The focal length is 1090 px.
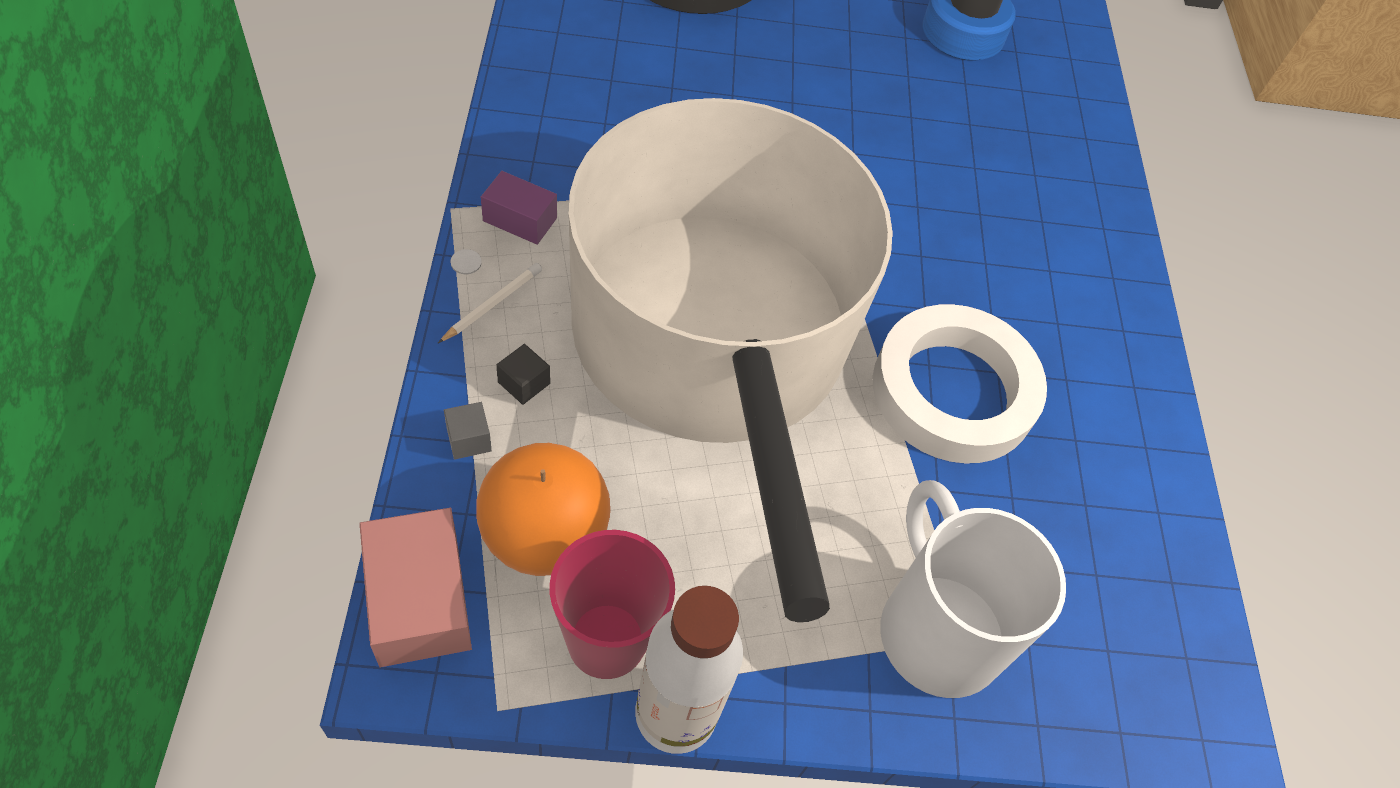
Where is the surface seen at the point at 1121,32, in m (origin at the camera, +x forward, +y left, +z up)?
(2.196, -0.849, 0.728)

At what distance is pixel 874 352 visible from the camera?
767 mm

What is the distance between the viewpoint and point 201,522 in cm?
130.8

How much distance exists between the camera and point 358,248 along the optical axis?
5.566ft

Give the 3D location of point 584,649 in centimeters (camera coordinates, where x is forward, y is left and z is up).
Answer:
(56.6, 6.0, -13.3)

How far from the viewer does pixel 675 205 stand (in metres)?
0.80

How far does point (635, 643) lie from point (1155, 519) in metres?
0.38

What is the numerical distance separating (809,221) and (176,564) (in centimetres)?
88.3

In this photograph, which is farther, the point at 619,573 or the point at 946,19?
the point at 946,19

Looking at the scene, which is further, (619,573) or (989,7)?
(989,7)

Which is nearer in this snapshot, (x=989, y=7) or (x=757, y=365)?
(x=757, y=365)

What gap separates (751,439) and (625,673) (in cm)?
15.8

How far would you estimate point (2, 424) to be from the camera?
871 millimetres

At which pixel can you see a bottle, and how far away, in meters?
[689,670], 0.506 meters

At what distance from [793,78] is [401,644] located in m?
0.57

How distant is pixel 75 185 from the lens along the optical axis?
94.2 cm

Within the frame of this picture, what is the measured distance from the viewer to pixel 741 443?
0.72 m

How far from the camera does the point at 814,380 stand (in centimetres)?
68.4
